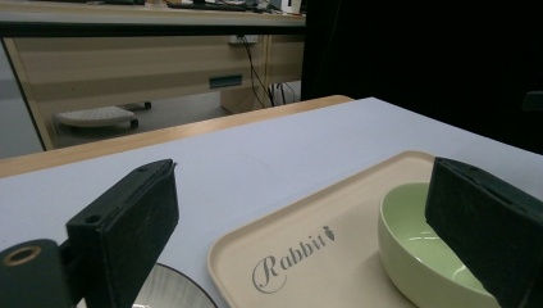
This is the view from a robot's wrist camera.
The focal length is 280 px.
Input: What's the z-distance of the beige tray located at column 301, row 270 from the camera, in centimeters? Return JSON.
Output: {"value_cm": 24.0}
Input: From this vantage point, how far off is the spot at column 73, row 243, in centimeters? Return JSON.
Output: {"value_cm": 5.7}
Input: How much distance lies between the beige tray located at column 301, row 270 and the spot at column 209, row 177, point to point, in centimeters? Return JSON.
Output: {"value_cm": 17.0}
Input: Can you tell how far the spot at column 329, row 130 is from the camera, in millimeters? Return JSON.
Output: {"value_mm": 515}
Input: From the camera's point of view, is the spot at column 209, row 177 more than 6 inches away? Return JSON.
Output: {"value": true}
